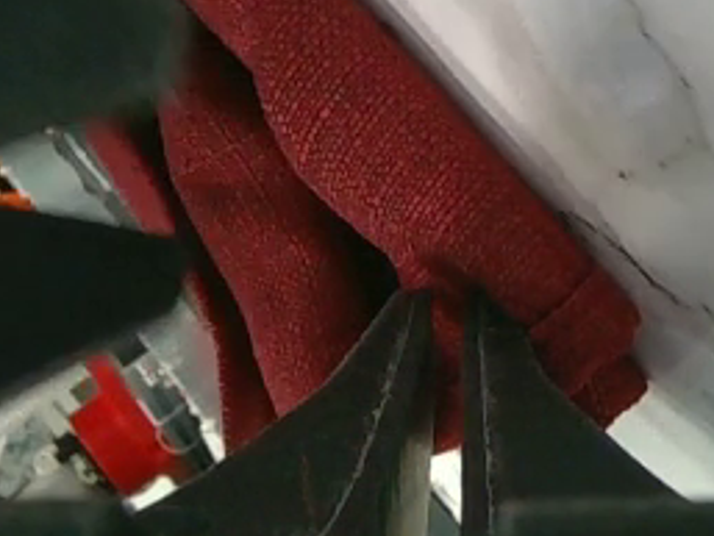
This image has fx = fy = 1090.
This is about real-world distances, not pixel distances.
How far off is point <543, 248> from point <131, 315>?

About 7.3cm

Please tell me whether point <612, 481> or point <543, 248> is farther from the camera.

Point <543, 248>

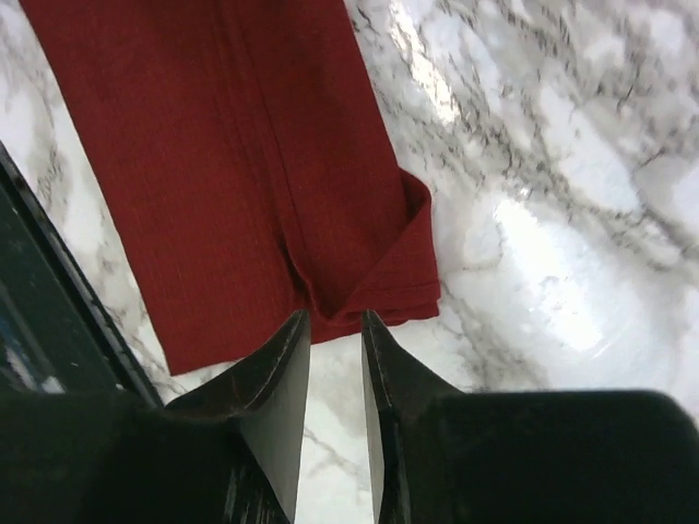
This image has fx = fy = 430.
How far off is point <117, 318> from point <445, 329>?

About 21.1cm

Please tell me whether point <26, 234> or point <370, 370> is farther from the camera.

Point <26, 234>

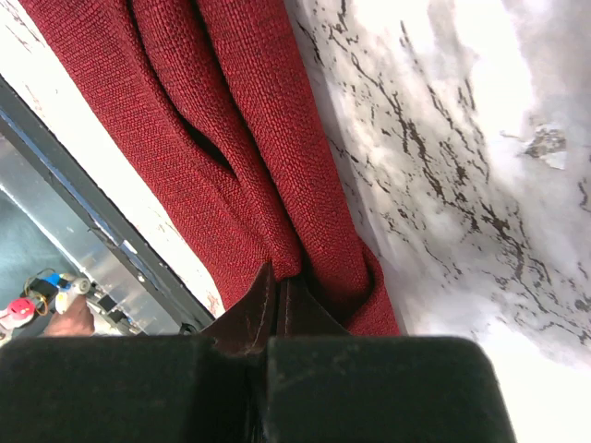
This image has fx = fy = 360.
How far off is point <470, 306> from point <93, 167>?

About 24.4cm

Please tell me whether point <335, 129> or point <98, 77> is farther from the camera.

Point <98, 77>

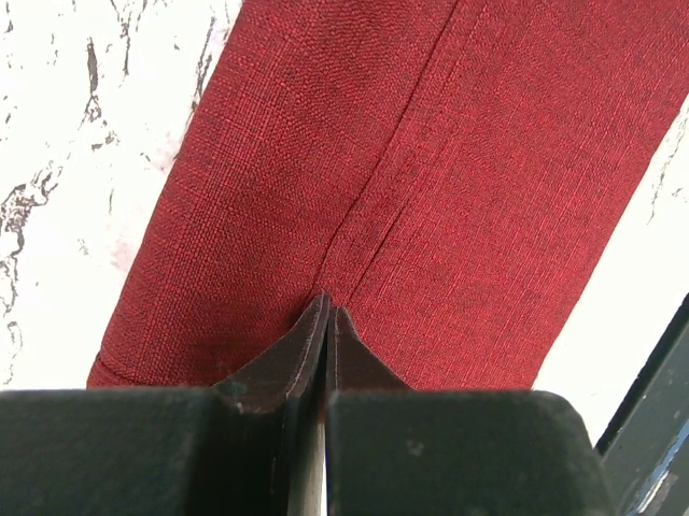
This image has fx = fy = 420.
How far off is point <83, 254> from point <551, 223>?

About 17.3cm

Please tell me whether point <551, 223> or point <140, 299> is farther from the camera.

Point <551, 223>

